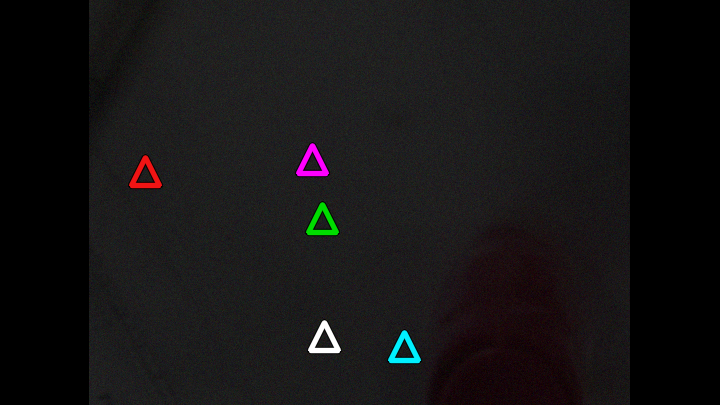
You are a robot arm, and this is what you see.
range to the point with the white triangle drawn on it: 16 cm
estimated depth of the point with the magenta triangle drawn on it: 15 cm
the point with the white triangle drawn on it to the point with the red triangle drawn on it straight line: 4 cm
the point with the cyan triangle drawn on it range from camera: 16 cm
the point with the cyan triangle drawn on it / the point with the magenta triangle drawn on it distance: 3 cm
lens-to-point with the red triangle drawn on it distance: 16 cm
